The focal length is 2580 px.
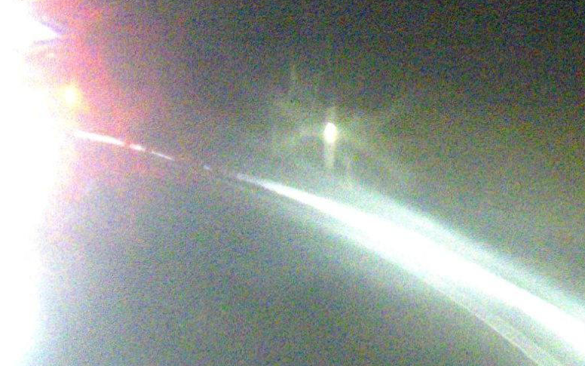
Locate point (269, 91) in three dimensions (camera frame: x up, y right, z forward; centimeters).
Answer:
(183, -47, 5222)

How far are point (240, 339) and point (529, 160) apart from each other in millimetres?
14179

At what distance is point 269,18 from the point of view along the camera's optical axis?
61.3m

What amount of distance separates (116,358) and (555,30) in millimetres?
23339

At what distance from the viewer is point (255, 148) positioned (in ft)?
152

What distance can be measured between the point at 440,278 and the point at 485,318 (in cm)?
326

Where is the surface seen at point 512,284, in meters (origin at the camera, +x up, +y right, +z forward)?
(-0.72, 1.57, 18.46)

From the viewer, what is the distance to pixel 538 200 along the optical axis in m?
26.4

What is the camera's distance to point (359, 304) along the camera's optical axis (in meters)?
18.2

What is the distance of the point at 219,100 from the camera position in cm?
5681

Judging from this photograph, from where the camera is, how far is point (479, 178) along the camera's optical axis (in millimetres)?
30160

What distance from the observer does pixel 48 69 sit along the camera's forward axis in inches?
1957

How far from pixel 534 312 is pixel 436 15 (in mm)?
28995

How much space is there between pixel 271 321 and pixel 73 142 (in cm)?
3329

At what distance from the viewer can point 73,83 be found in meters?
49.7

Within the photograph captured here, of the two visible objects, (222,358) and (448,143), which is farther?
(448,143)

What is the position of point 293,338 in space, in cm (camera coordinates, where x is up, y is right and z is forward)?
(-93, 1, 1558)

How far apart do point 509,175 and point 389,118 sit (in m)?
11.2

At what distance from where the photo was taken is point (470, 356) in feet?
48.5
